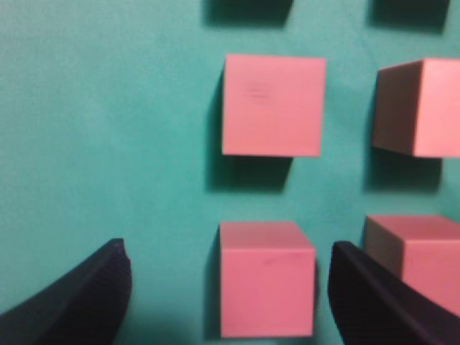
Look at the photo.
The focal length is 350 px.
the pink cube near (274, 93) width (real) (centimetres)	3.1
